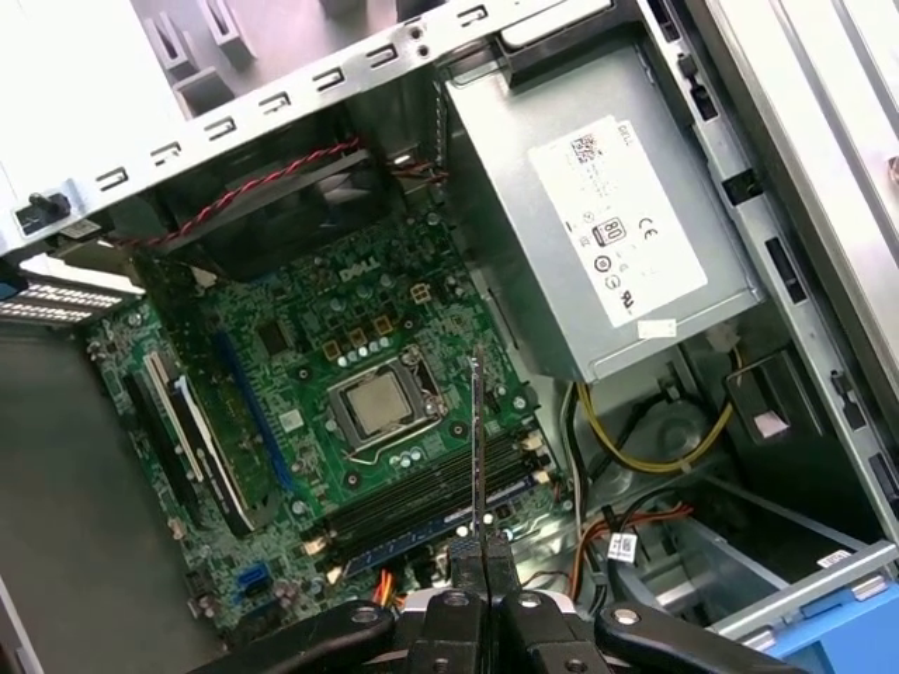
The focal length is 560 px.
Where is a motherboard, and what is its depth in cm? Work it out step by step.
Location: (295, 400)
Opposite edges: (148, 475), (496, 335)
Apparent span = √((496 - 148)² + (475 - 335)²) = 375 px
Actual span ≈ 24.2 cm
Depth = focal length × actual span / apparent span = 560 × 24.2 / 375 = 36.1 cm
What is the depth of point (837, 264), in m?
0.203
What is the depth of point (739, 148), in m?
0.213
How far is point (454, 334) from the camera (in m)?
0.361
